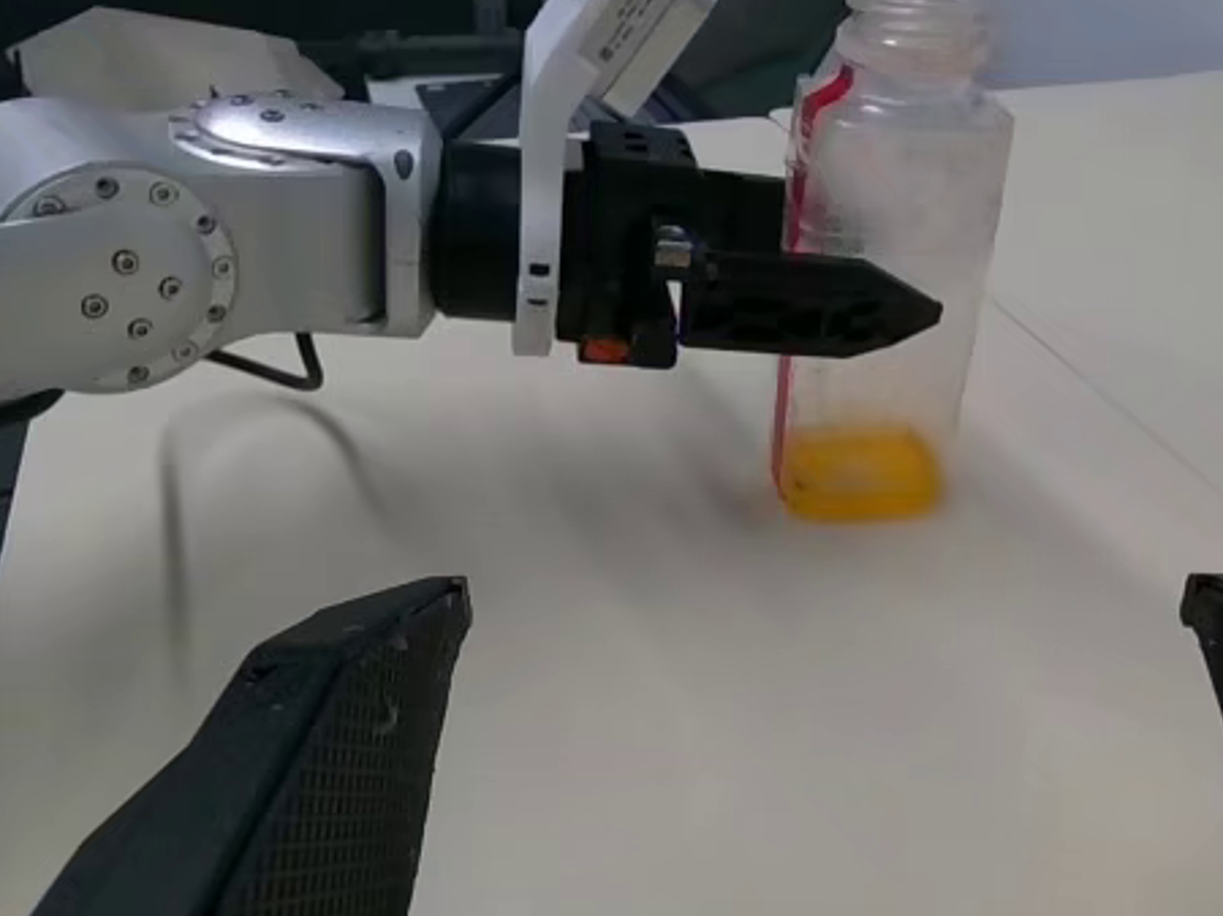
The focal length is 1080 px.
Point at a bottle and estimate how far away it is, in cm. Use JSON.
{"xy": [900, 153], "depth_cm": 27.8}
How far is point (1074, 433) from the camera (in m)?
0.402
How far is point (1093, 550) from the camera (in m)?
0.350
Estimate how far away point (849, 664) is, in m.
0.304
